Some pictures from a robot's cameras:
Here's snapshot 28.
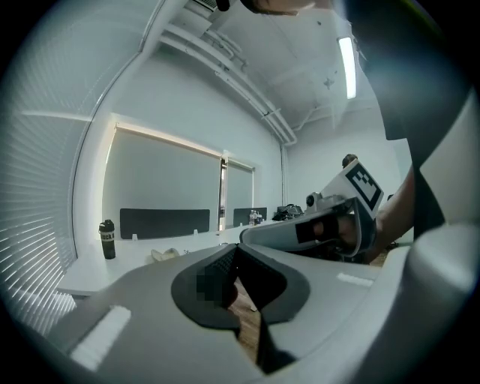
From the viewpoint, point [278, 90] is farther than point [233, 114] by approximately 1.0 ft.
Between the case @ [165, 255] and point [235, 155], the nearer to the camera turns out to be the case @ [165, 255].
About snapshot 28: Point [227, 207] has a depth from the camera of 5.4 ft.
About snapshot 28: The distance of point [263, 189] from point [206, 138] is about 4.5 ft.
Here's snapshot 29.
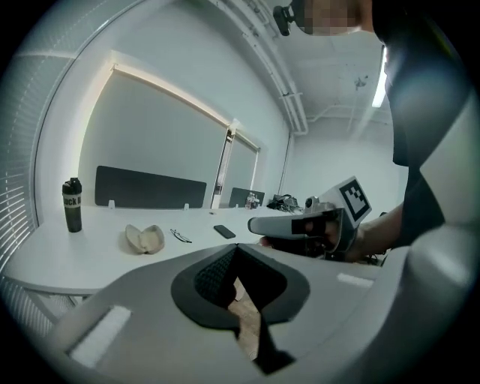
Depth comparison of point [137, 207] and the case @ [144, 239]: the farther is point [137, 207].
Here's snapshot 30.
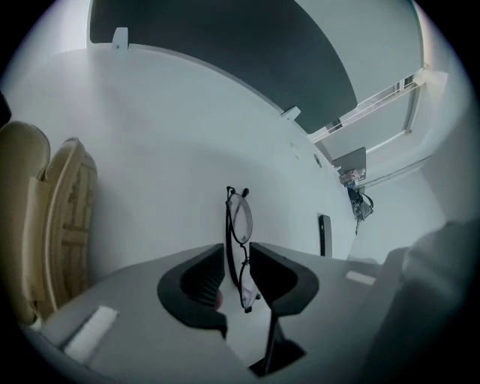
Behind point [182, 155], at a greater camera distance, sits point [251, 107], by 0.4 ft.
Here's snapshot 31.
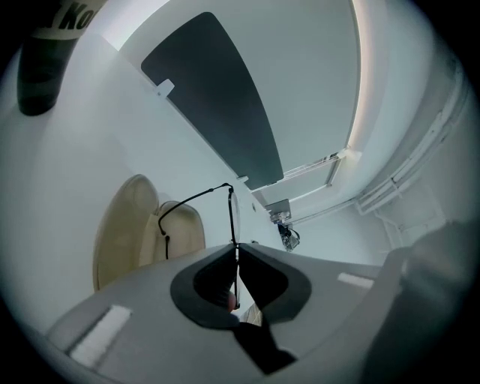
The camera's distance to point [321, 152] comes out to 2.6 ft.
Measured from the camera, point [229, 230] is 1.2 ft away.
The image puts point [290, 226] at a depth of 7.1 ft.
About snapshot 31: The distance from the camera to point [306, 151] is 2.5 ft.
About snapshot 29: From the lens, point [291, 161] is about 9.3 ft away.
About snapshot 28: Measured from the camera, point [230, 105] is 5.5 ft away.
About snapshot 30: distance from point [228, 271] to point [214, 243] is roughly 0.1 ft
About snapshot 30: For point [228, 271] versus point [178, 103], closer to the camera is point [228, 271].
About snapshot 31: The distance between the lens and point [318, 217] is 7.9 ft.
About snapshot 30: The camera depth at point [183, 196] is 0.3 ft.
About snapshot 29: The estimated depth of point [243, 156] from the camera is 5.5 ft.
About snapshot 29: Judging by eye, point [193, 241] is 1.6 ft from the camera.
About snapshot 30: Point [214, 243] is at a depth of 0.3 ft.
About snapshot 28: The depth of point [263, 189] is 7.0 ft.
